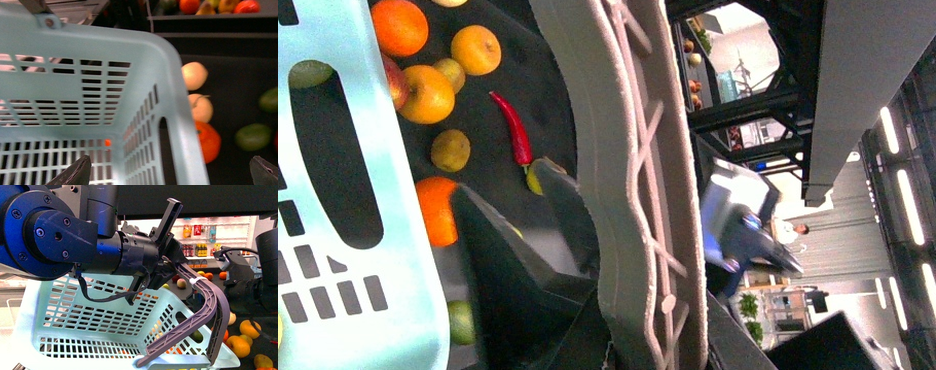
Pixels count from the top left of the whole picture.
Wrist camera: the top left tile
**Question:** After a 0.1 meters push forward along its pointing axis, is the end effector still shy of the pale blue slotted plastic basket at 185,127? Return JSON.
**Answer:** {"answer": false}

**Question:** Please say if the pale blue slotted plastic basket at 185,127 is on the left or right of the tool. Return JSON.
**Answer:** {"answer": "right"}

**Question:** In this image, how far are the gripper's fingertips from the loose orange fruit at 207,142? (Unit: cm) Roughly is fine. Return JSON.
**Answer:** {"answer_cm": 31}

